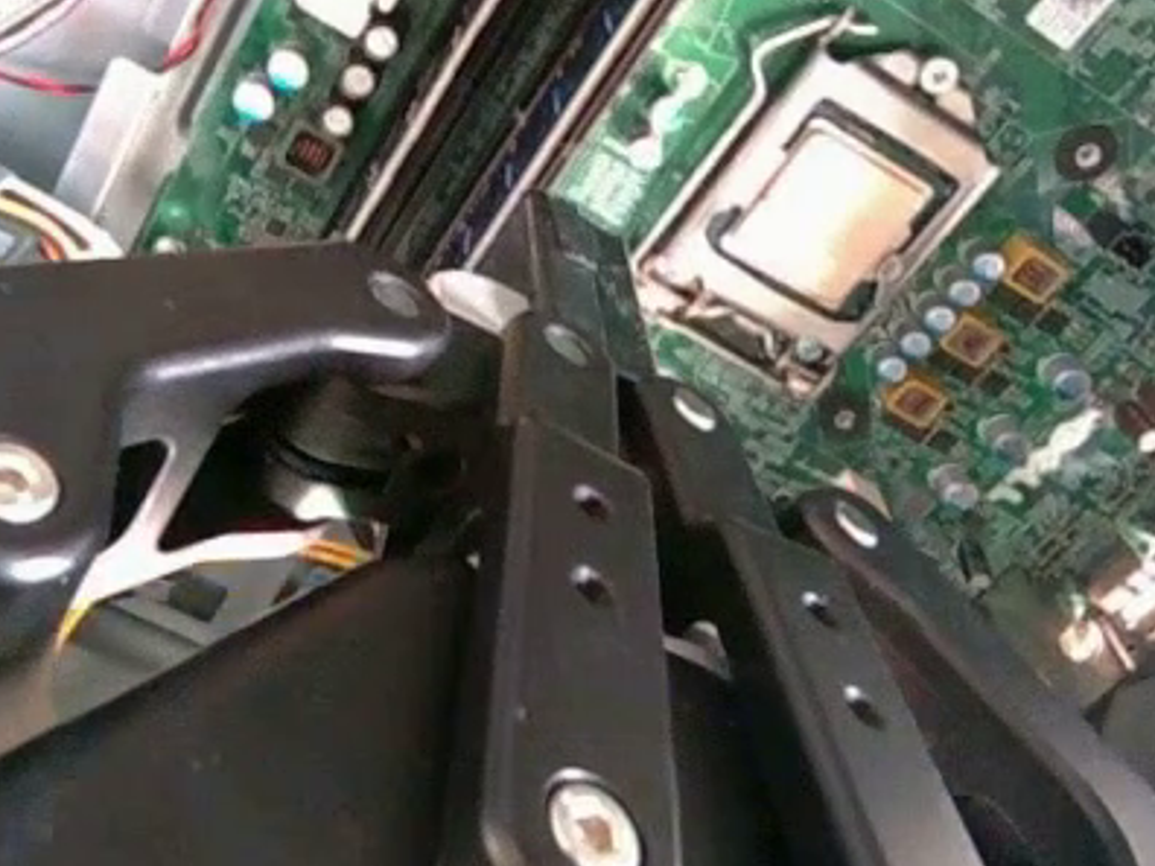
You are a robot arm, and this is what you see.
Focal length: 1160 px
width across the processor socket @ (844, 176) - 6.7 cm
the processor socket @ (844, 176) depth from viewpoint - 22.9 cm
